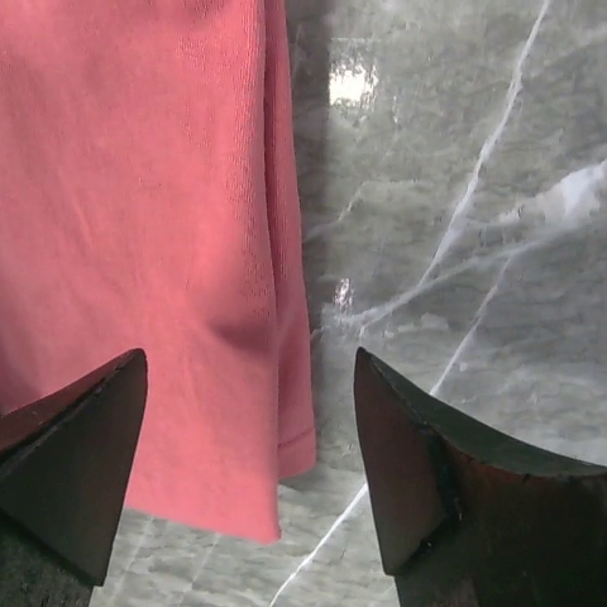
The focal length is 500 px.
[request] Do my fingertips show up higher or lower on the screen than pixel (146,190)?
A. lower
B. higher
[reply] A. lower
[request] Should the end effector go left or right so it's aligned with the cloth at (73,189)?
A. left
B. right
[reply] A. left
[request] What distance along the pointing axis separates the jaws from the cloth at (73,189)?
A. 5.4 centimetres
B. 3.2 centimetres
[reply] A. 5.4 centimetres
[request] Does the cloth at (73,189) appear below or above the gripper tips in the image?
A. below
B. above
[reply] B. above
